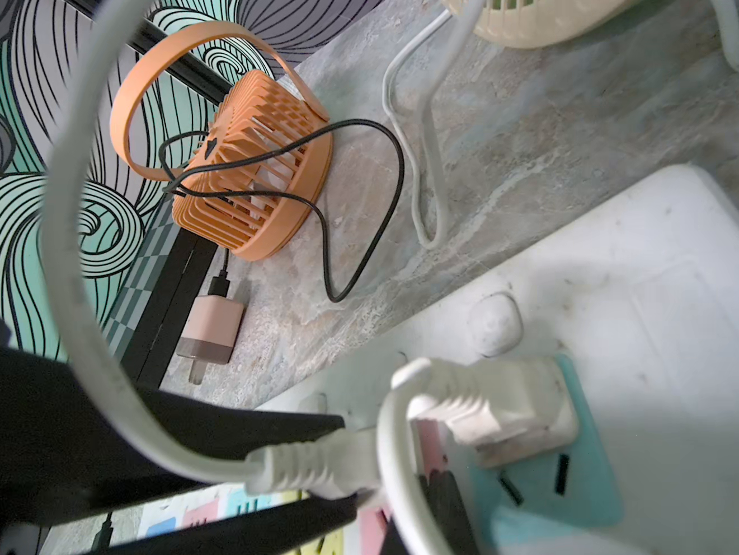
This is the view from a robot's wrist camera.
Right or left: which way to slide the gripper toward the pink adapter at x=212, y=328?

Compared with the jaws, the pink adapter at x=212, y=328 is off to the left.

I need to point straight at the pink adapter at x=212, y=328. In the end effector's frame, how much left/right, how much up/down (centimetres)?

The sideways and vertical offset from the gripper's axis to the pink adapter at x=212, y=328 is 16.4 centimetres to the left and 7.7 centimetres down.

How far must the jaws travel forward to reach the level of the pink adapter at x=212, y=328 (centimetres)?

Along the gripper's pointing direction, the pink adapter at x=212, y=328 lies ahead of the fingertips by 18.1 centimetres.

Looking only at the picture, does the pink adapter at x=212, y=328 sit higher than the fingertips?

Yes.

